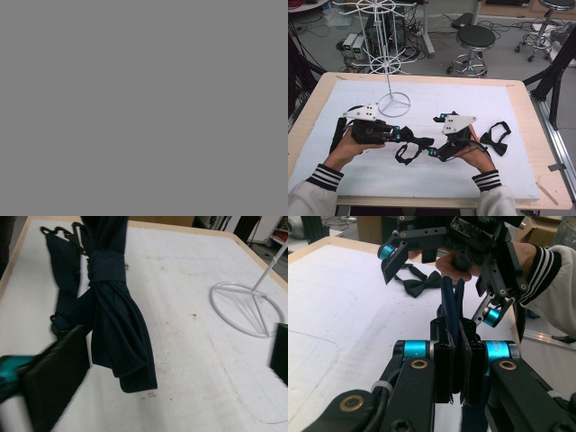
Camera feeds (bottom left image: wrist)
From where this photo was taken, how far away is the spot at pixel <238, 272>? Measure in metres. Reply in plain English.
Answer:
Measured from the camera, the spot at pixel <238, 272> is 0.413 metres away.
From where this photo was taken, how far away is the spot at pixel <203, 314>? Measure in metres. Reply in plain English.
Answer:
Measured from the camera, the spot at pixel <203, 314> is 0.302 metres away.
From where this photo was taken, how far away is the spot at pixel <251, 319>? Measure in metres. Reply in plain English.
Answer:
Measured from the camera, the spot at pixel <251, 319> is 0.312 metres away.
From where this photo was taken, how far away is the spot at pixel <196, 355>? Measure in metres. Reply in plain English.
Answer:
Measured from the camera, the spot at pixel <196, 355> is 0.247 metres away.
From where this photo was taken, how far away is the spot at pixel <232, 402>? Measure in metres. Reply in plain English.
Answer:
Measured from the camera, the spot at pixel <232, 402> is 0.209 metres away.
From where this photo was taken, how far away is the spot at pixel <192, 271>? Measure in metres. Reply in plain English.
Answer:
Measured from the camera, the spot at pixel <192, 271> is 0.386 metres away.
